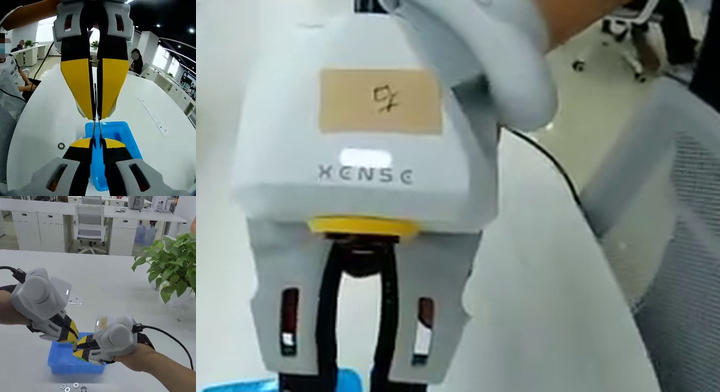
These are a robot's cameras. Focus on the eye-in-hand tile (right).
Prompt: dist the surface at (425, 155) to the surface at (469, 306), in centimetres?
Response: 27.1 centimetres

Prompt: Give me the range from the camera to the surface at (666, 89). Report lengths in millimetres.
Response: 320 millimetres from the camera.

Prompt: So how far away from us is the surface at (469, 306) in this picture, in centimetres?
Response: 33.5 centimetres, roughly.

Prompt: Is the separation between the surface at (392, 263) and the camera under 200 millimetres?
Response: yes

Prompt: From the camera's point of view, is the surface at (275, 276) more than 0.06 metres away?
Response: yes

